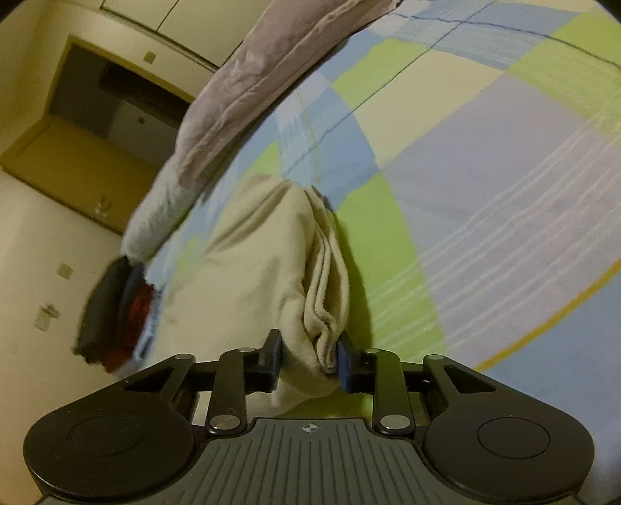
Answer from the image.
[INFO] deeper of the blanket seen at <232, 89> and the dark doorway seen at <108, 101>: The dark doorway
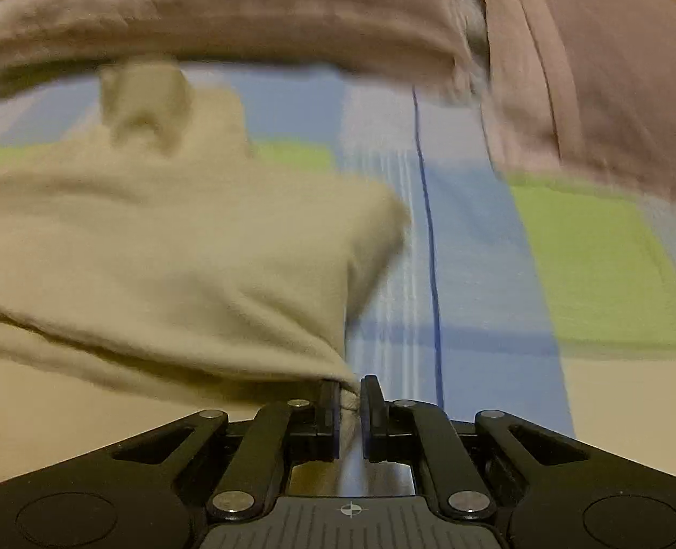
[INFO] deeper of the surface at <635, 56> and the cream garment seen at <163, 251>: The surface at <635, 56>
